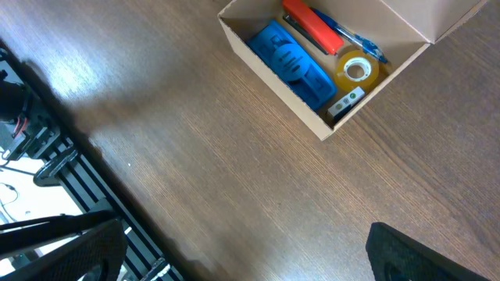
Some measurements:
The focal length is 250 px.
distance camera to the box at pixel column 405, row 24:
266mm
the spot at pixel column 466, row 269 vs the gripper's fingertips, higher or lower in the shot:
lower
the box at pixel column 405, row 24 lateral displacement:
165mm right
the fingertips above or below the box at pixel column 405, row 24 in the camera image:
below
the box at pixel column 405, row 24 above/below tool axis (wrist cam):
72mm up
